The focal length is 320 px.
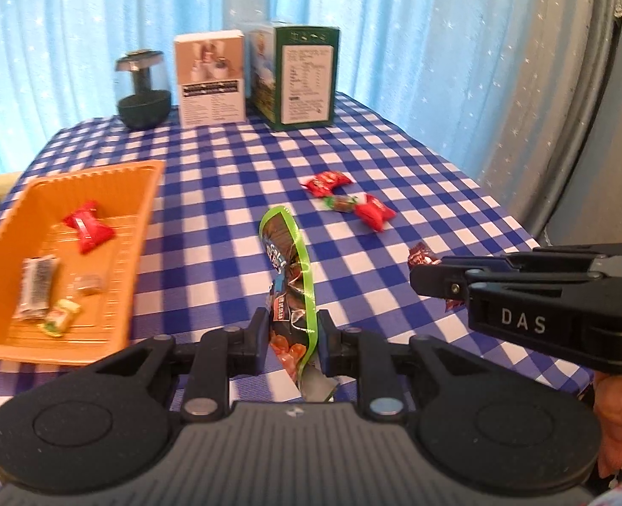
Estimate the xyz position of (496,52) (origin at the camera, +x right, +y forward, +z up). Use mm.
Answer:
(621, 747, 640)

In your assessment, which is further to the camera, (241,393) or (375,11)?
(375,11)

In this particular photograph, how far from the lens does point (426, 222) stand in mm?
401

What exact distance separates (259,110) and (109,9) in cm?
58.6

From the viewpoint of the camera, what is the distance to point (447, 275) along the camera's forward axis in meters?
0.155

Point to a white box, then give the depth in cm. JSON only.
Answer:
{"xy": [211, 80], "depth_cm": 51.7}

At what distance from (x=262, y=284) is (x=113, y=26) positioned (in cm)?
86.8

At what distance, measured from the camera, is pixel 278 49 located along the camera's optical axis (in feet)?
1.468

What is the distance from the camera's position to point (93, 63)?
2.140 feet

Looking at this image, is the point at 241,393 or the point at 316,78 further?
the point at 316,78

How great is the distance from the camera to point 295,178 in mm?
450

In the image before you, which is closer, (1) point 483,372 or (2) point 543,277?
(1) point 483,372

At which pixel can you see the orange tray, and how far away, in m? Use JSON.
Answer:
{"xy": [138, 240], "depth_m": 0.247}

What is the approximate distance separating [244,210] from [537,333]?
1.158 feet

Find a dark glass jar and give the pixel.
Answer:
(144, 91)

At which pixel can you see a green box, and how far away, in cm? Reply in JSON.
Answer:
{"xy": [298, 76], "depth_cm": 49.6}

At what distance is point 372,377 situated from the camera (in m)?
0.073

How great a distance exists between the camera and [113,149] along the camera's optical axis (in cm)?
49.1

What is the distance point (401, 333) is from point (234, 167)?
333 millimetres

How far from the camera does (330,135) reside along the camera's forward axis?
0.560 meters

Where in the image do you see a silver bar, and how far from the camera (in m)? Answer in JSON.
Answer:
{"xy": [37, 286], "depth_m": 0.239}

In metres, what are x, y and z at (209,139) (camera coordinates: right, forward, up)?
(-0.181, 0.522, 0.202)

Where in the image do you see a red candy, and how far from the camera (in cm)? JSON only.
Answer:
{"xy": [88, 227], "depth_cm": 30.5}
